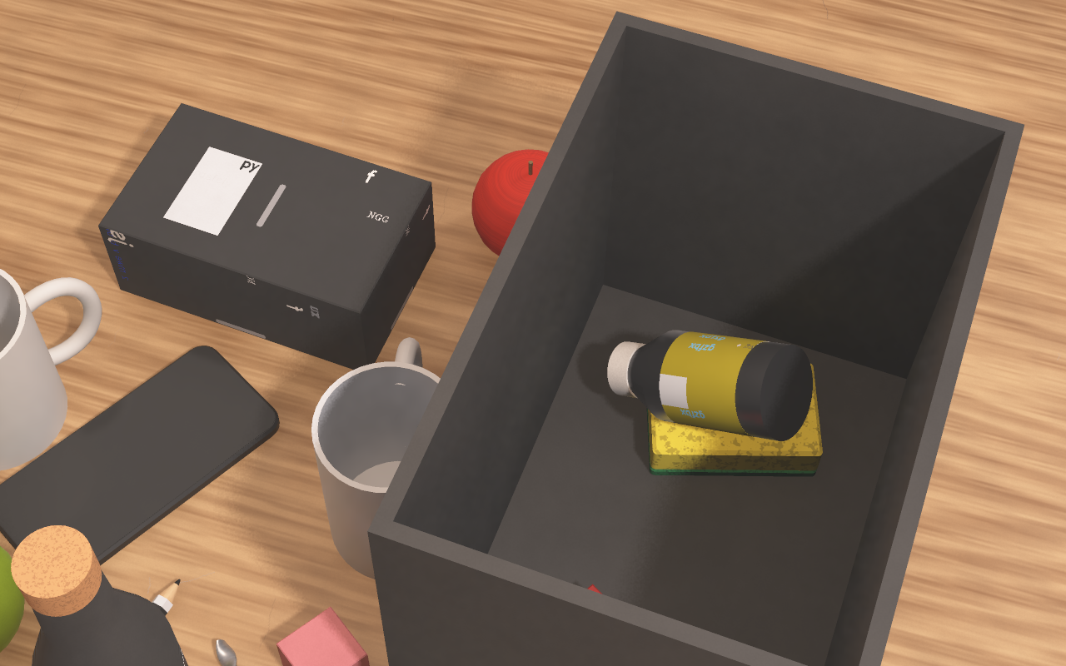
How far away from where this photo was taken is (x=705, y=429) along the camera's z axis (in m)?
0.868

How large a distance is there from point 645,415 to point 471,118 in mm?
245

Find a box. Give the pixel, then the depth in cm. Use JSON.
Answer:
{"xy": [271, 236], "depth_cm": 89.1}

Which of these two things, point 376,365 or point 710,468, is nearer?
point 376,365

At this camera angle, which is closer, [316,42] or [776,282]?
[776,282]

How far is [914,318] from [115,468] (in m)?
0.444

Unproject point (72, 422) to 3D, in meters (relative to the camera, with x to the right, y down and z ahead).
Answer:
(-0.259, 0.050, 0.898)

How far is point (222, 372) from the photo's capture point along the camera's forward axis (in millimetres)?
908

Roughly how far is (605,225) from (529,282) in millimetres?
166

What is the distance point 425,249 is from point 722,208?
0.191 m

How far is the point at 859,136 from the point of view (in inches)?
30.47

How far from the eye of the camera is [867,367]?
92.2cm

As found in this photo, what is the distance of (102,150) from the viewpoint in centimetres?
100.7

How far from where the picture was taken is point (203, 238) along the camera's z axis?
89.0 centimetres

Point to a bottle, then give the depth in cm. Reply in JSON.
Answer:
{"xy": [717, 382], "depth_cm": 81.1}

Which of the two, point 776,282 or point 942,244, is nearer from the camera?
point 942,244

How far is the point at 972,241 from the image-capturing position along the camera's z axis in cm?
72.2

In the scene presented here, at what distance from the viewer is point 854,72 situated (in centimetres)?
105.3

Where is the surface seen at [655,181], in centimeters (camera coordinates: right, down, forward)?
(6.6, -8.2, 85.7)
